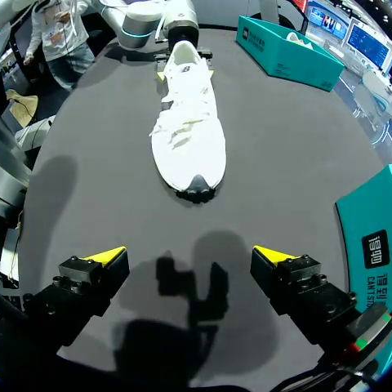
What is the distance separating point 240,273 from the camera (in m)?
0.207

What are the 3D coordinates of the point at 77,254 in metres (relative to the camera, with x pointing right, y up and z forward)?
(-0.173, -0.089, 0.202)

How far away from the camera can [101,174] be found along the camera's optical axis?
253mm

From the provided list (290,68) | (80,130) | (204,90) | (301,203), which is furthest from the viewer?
(290,68)

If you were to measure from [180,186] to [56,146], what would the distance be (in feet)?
1.009

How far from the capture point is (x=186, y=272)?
0.675 ft

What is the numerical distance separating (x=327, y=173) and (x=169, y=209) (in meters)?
0.308

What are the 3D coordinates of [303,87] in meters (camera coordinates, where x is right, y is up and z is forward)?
(0.355, 0.347, 0.400)

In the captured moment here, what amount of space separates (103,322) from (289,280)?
241 mm

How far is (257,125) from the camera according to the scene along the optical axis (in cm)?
30.6

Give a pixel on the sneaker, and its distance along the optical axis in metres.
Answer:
(188, 122), 0.208 metres

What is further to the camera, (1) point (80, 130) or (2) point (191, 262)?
(1) point (80, 130)

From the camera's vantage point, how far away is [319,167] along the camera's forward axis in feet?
0.909

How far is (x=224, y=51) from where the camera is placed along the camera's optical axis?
463 mm

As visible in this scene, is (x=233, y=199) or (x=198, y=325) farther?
(x=233, y=199)

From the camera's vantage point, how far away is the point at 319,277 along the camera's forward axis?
6.6 cm

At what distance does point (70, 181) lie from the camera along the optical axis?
246 millimetres

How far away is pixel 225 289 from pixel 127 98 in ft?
1.359
